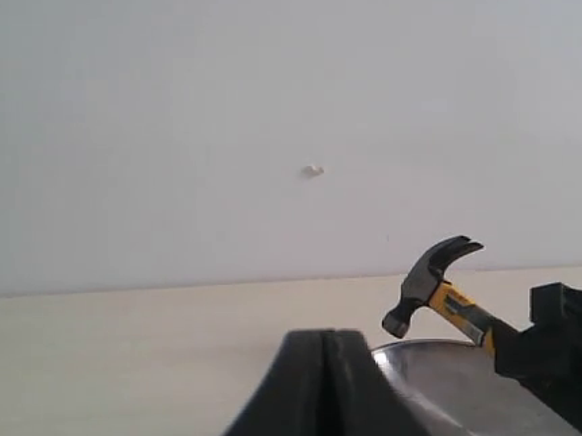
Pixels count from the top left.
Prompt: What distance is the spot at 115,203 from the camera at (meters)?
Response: 0.66

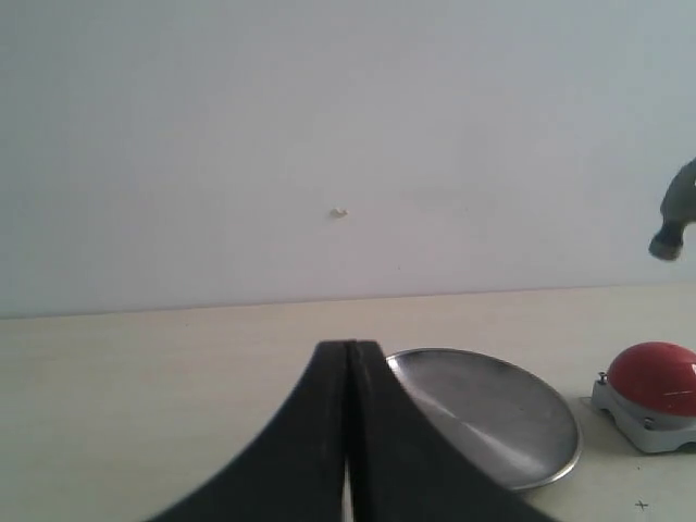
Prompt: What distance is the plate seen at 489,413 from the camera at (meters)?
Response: 0.49

